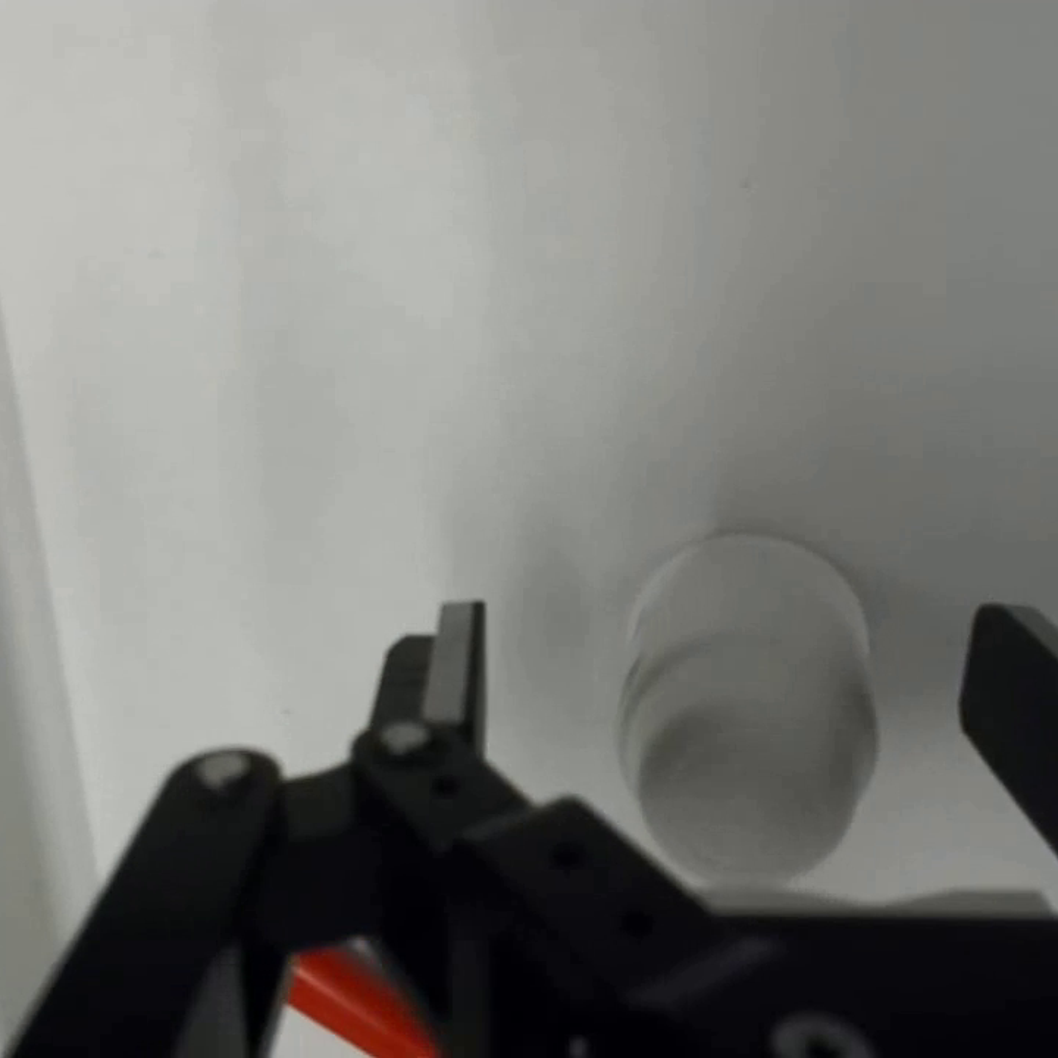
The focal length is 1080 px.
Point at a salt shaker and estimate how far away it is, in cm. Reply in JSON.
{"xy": [751, 722], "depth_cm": 13.3}
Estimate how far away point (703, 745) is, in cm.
13.4
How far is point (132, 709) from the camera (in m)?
0.246
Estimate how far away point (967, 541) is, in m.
0.199
